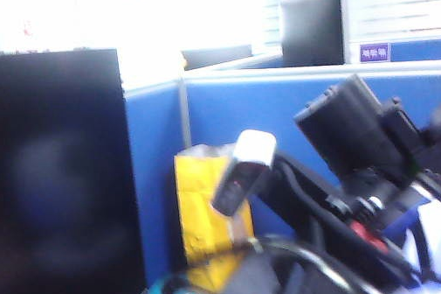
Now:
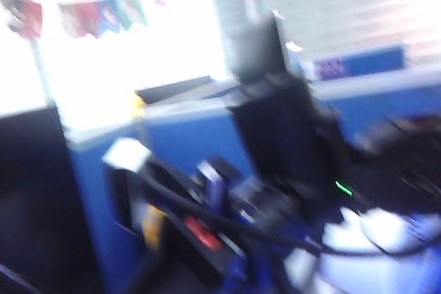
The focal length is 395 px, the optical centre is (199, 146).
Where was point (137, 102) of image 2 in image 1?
[183, 63]
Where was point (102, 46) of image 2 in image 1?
[144, 4]
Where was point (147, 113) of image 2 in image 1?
[191, 74]
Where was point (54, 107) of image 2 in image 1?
[114, 49]
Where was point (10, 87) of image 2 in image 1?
[46, 38]
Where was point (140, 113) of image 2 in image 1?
[184, 74]
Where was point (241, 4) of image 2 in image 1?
out of view
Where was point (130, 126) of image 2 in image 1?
[175, 84]
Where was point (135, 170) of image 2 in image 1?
moved
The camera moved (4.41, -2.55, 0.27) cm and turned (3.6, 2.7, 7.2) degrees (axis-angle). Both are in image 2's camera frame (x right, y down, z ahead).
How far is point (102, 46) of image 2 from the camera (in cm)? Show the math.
In image 1: (144, 4)
Lens distortion: small
With the camera's turn undone = (144, 4) rotated by (-3.6, -2.7, -7.2) degrees = (111, 39)
Parallax in x = 111 − 102 = 9 px, too small to triangulate
Depth by eye ≈ 264.3 cm
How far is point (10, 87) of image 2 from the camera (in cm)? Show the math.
In image 1: (46, 38)
Lens distortion: small
With the camera's turn undone = (46, 38) rotated by (-3.6, -2.7, -7.2) degrees = (16, 83)
Parallax in x = 16 − 10 = 6 px, too small to triangulate
Depth by eye ≈ 299.3 cm
